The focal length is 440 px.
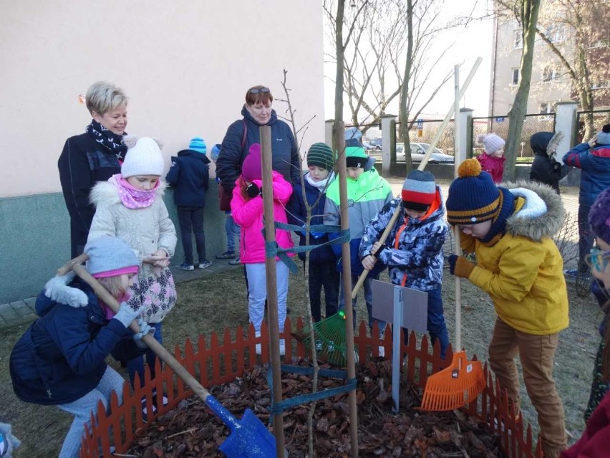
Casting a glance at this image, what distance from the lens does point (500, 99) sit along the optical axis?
32.2m

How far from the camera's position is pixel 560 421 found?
2248 millimetres

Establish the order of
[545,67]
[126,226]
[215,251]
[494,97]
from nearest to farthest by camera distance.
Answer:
[126,226], [215,251], [545,67], [494,97]

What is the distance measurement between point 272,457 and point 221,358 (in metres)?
1.70

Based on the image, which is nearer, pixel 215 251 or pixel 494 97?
pixel 215 251

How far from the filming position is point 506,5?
1162 centimetres

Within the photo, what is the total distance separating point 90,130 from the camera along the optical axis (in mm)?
2830

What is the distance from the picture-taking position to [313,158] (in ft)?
11.1

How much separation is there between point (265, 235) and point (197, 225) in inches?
173

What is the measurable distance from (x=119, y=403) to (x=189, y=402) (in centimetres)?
44

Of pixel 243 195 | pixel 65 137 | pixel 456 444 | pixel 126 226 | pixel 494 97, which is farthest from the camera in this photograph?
pixel 494 97

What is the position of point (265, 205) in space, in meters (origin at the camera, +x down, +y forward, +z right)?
(-0.09, 1.70, -0.16)

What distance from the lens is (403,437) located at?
2377mm

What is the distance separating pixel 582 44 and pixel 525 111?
12.8 meters

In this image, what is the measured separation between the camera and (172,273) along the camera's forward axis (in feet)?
18.7

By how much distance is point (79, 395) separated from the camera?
212cm

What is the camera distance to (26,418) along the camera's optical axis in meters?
2.79

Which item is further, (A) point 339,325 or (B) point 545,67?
(B) point 545,67

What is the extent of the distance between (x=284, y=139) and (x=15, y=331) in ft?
10.1

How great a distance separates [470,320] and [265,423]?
241 centimetres

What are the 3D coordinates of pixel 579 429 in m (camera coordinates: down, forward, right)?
(1.18, 2.57, 1.62)

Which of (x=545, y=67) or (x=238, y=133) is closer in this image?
(x=238, y=133)

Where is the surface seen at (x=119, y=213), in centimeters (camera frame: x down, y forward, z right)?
(-10, 267, -114)
